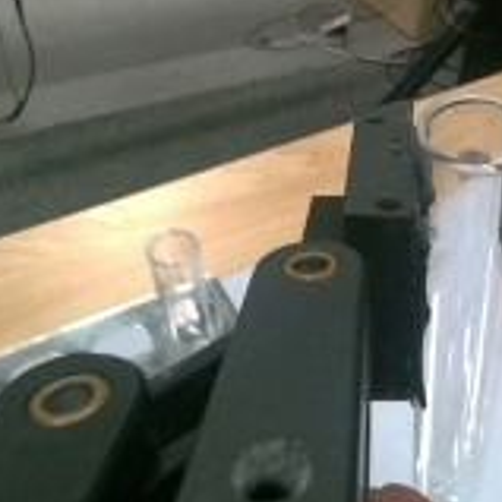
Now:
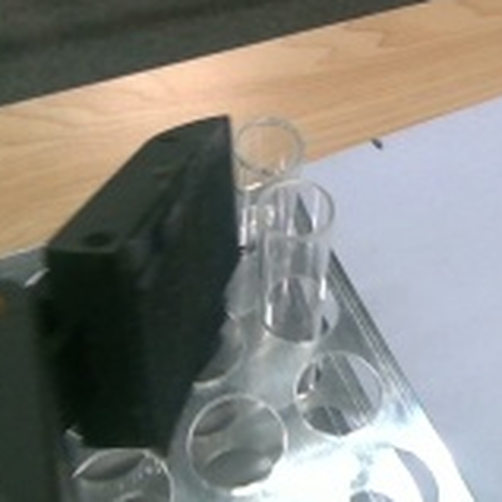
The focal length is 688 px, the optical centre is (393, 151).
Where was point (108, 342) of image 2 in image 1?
on the gripper
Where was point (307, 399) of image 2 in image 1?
hidden
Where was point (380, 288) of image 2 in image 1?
hidden
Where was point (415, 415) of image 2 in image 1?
hidden
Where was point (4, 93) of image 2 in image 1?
out of view
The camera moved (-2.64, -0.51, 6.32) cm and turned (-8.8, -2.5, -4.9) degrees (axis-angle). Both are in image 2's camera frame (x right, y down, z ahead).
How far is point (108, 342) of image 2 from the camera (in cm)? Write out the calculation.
Match in image 1: it moves with the camera, so can't triangulate
Depth ≈ 6.8 cm
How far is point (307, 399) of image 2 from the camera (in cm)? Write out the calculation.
Match in image 1: hidden, so can't triangulate
Depth ≈ 14.6 cm
